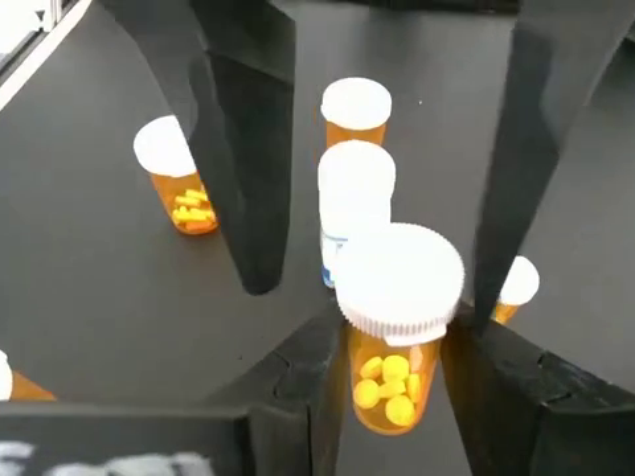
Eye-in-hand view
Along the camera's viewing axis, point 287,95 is 0.112 m out.
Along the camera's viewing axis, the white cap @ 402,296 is 0.078 m out.
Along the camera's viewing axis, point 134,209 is 0.311 m out.
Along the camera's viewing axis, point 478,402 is 0.076 m out.
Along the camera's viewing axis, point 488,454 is 0.072 m out.
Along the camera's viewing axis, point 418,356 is 0.087 m out.
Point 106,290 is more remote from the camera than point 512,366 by 0.207 m.
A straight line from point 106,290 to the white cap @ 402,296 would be 0.244 m long.
